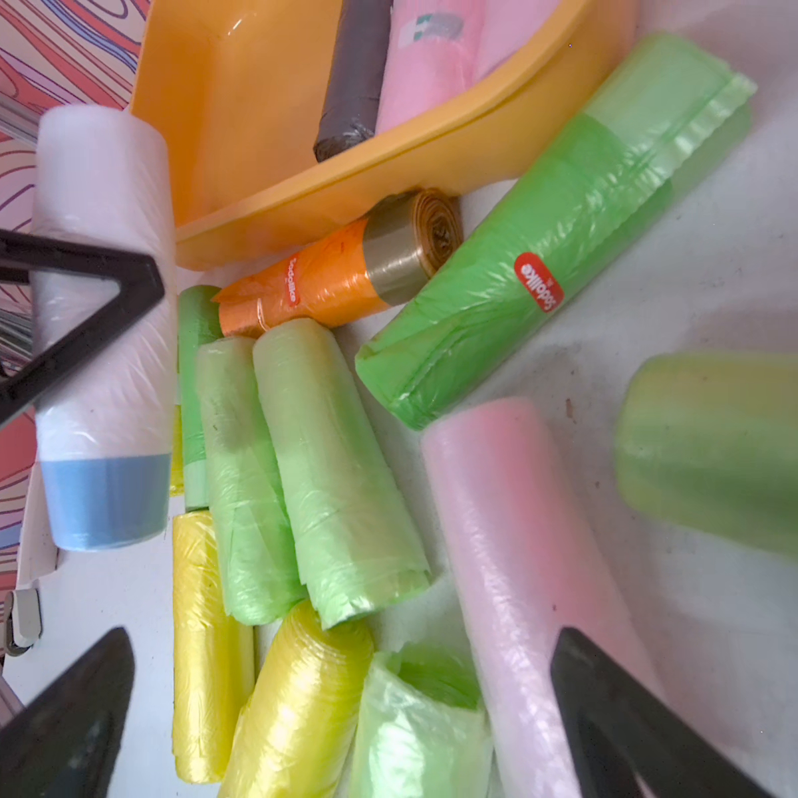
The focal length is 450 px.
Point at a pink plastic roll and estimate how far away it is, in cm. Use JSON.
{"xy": [529, 569], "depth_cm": 14.0}
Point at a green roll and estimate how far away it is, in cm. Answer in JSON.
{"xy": [662, 123], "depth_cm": 13.6}
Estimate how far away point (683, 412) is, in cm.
12.2
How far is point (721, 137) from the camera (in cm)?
13.4
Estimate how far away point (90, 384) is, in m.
0.158
